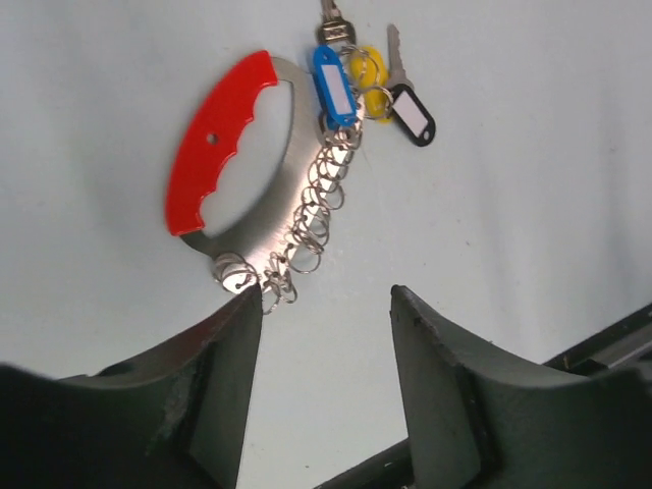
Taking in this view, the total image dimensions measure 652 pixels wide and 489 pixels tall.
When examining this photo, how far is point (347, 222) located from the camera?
26.7 cm

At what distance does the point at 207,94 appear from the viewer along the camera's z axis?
223 mm

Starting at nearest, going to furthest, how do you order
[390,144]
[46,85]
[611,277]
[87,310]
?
[46,85]
[87,310]
[390,144]
[611,277]

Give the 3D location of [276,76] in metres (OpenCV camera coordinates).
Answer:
(-0.031, -0.100, 0.233)

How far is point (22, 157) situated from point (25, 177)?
1.0 cm

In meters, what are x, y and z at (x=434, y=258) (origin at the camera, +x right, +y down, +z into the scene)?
(0.078, 0.008, 0.296)

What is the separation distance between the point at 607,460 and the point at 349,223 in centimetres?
23.1

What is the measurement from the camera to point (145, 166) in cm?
21.8

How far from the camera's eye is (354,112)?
0.25 m

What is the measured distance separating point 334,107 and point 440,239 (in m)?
0.12

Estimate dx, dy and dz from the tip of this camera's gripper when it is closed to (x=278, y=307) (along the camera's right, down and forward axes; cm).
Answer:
(-3.1, 2.1, 11.0)

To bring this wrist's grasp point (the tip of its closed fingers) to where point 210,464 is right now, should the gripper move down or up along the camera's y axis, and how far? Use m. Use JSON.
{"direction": "down", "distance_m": 0.030}

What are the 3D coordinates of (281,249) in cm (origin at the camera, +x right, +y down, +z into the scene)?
(-3.0, 0.1, 25.4)

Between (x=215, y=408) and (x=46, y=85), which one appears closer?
(x=215, y=408)

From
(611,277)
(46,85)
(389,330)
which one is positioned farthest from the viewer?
(611,277)

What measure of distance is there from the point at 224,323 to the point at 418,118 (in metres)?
0.21

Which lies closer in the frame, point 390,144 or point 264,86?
point 264,86

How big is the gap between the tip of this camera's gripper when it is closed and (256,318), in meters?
0.03

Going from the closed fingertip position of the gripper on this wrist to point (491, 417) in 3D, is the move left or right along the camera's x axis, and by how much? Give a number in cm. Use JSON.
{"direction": "right", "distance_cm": 2.6}

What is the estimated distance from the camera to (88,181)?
0.21 m

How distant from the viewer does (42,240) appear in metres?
0.21

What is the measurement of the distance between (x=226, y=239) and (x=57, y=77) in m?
0.12

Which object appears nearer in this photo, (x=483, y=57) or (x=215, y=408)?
(x=215, y=408)

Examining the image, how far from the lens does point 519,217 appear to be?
1.041ft

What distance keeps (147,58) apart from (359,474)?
12.80 inches

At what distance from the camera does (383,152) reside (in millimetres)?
267

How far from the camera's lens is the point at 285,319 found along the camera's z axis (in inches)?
10.36
